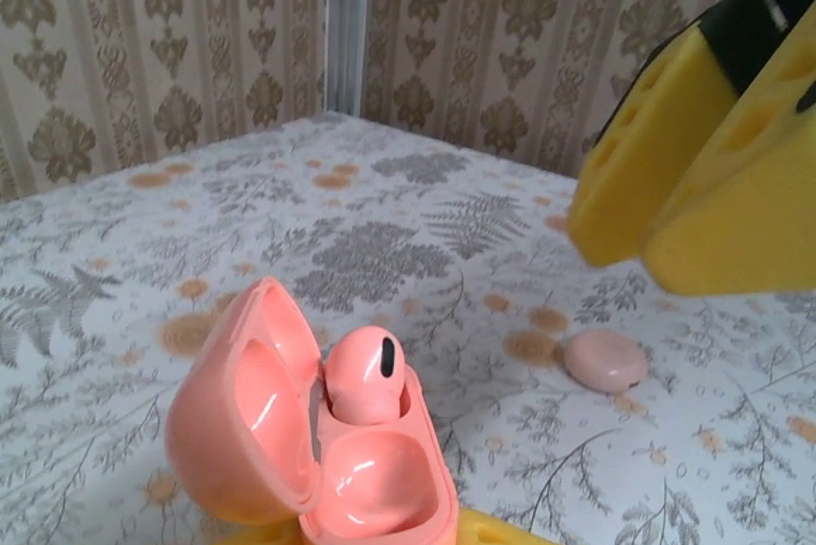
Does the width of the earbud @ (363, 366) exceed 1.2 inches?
No.
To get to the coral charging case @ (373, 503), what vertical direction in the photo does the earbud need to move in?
Down.
